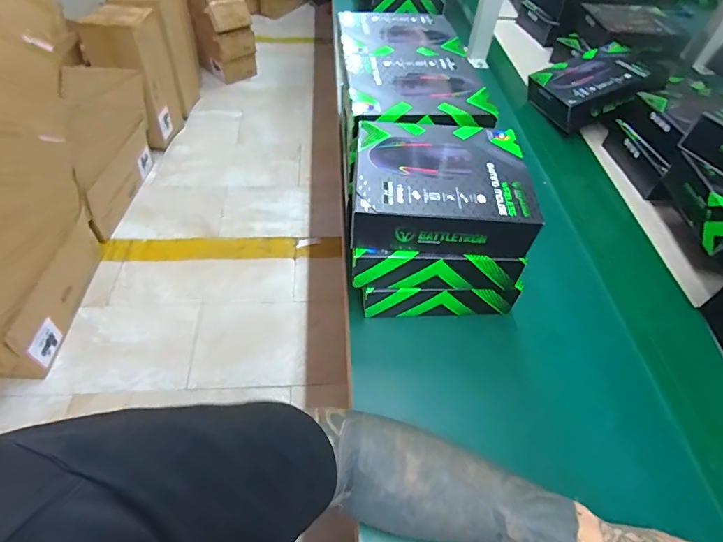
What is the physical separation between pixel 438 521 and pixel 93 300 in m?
1.34

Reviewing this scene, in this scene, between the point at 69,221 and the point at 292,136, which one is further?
the point at 292,136

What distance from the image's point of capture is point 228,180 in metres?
1.72

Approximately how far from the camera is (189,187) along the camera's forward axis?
5.537 ft

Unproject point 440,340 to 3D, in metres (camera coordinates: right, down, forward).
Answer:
(0.098, 0.086, 0.522)

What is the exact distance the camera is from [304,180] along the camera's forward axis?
1.71 meters

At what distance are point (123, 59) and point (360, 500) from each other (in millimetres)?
1706

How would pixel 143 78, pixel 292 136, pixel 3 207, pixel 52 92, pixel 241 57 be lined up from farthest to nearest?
pixel 241 57
pixel 292 136
pixel 143 78
pixel 52 92
pixel 3 207

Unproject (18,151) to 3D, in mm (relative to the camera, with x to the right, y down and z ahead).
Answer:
(-842, -293, 1037)

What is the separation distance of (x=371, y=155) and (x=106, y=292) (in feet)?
4.04

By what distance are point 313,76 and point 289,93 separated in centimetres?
17.6

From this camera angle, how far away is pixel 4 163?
1002 mm

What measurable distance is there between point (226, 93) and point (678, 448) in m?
2.22

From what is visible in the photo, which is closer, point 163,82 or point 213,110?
point 163,82

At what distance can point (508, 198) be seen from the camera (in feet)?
1.37

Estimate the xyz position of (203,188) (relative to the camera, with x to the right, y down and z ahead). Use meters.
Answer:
(-0.630, -0.328, 1.686)

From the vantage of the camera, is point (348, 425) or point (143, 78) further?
point (143, 78)

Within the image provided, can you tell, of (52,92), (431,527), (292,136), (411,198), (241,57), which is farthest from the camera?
(241,57)

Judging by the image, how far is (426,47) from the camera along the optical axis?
617mm

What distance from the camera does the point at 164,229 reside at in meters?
1.54

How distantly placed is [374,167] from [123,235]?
1377 mm

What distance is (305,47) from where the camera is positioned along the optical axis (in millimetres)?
2462

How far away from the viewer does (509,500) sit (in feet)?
1.11
